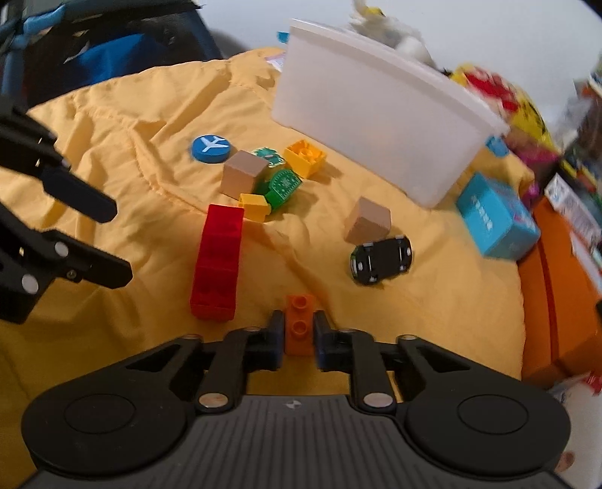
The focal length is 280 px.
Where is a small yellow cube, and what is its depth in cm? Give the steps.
Location: (256, 206)
Opposite edges: (238, 204), (271, 210)
Span in pixels = √((271 − 238)² + (210 − 204)²) = 34 px
Real span ≈ 2.5 cm
Distance from the camera = focal length × real span / span in pixels = 280 × 2.5 / 34 = 20.6 cm
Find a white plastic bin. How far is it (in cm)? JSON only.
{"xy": [383, 109], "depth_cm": 25.9}
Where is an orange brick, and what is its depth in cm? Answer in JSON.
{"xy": [300, 306], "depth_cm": 14.1}
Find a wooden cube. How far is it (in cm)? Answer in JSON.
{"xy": [245, 169], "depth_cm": 20.9}
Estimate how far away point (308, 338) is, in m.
0.137
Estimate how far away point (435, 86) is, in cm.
20.6
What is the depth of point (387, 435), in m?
0.045
